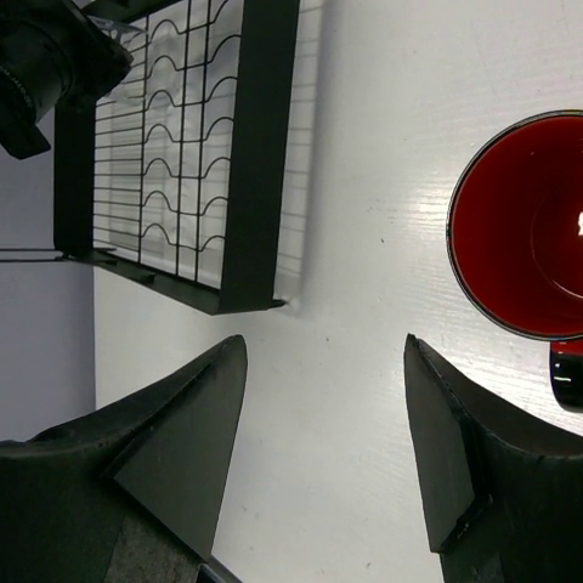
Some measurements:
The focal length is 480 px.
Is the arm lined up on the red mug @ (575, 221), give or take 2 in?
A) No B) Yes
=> A
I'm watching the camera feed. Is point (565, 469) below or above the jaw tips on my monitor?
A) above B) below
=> B
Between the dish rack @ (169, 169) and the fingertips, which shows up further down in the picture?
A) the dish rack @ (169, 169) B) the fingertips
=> B
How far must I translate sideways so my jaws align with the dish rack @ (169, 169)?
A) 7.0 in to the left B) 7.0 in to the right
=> A
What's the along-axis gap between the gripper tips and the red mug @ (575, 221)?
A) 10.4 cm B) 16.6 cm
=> A
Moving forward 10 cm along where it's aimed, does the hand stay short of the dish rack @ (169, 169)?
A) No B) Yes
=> B
